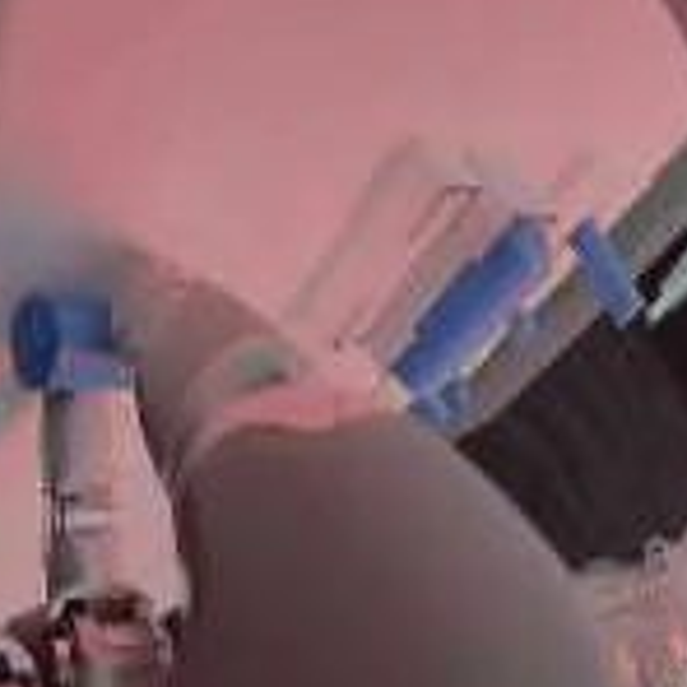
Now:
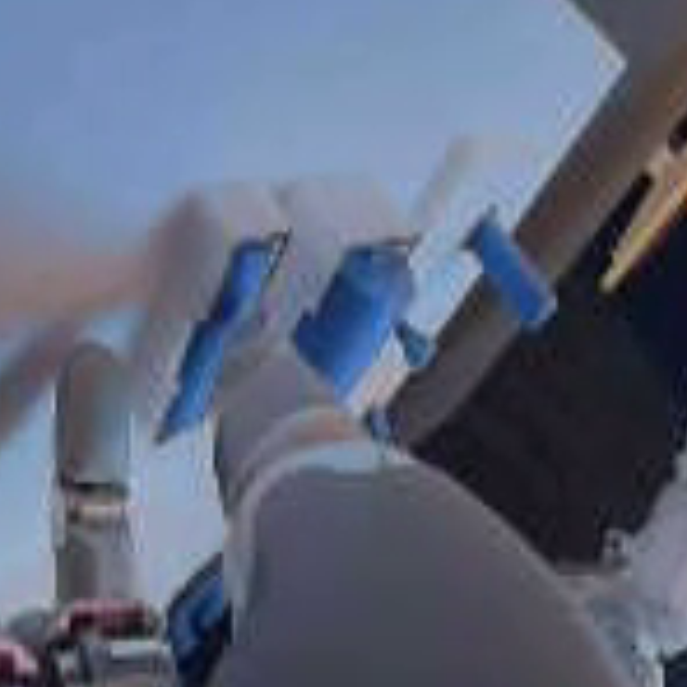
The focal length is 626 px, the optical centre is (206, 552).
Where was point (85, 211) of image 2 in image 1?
[353, 129]
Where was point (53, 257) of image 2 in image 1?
[321, 159]
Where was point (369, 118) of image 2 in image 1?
[534, 113]
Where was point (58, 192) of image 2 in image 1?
[343, 107]
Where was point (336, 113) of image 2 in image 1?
[516, 103]
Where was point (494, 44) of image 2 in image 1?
[627, 72]
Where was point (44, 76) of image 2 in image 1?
[369, 15]
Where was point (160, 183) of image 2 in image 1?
[401, 124]
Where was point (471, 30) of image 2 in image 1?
[615, 58]
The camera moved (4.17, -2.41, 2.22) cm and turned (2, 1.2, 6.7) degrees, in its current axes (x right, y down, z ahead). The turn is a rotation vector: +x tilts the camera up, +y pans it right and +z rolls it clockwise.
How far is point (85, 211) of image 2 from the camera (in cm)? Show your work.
Match in image 1: (353, 129)
Lens distortion: too large to triangulate
Estimated depth ~ 10.2 cm
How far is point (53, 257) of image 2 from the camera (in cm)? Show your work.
Match in image 1: (321, 159)
Lens distortion: too large to triangulate
Estimated depth ~ 10.5 cm
